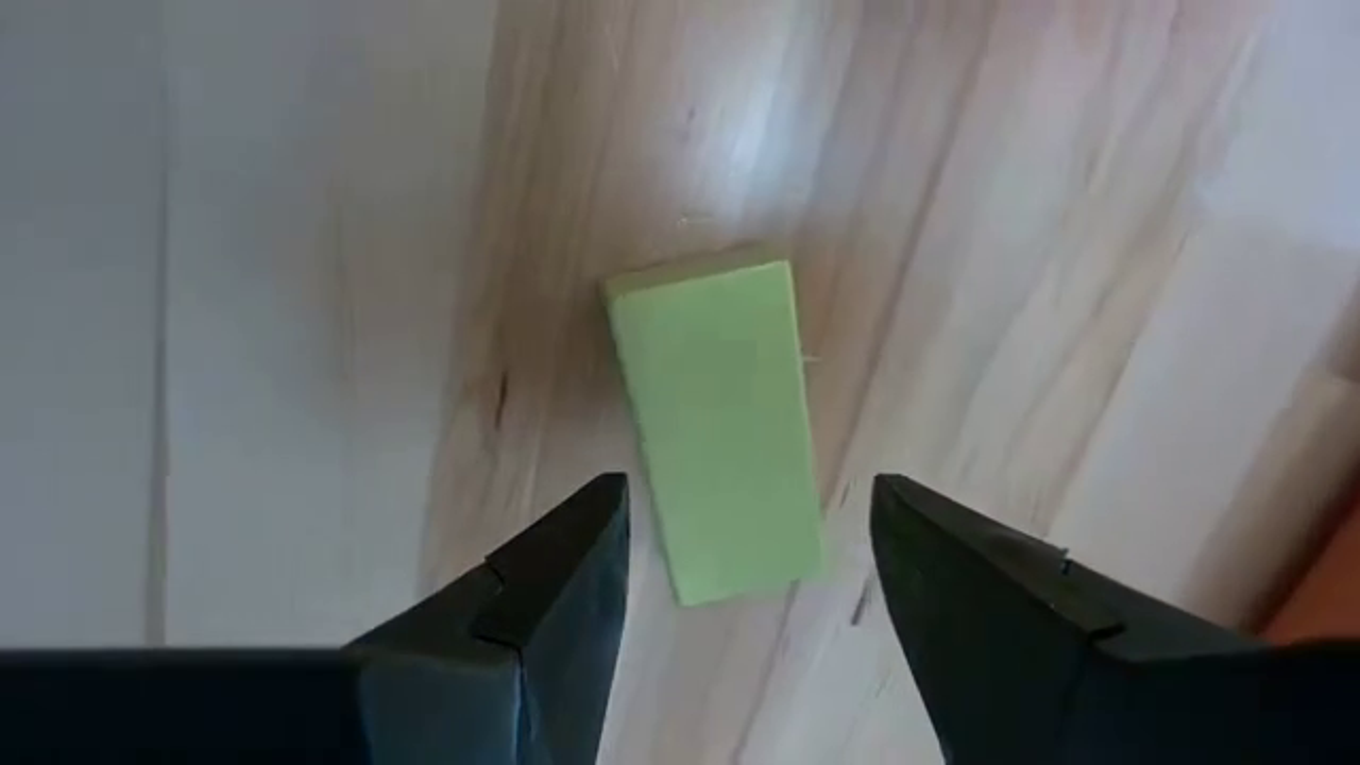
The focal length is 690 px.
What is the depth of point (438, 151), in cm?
10.7
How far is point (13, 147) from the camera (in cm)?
9.8
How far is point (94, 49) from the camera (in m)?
0.096
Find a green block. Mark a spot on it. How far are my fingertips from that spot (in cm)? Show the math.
Where the fingertips would meet: pixel (754, 502), depth: about 10.9 cm
Green block: pixel (717, 428), depth: about 11.4 cm
Ahead = object depth - fingertip depth = 11.4 - 10.9 = 0.5 cm
Right of the fingertips: about -0.6 cm
Down from the fingertips: about -1.1 cm
Distance = sqrt(ahead^2 + right^2 + down^2) = sqrt(0.5^2 + (-0.6)^2 + (-1.1)^2) = 1.3 cm
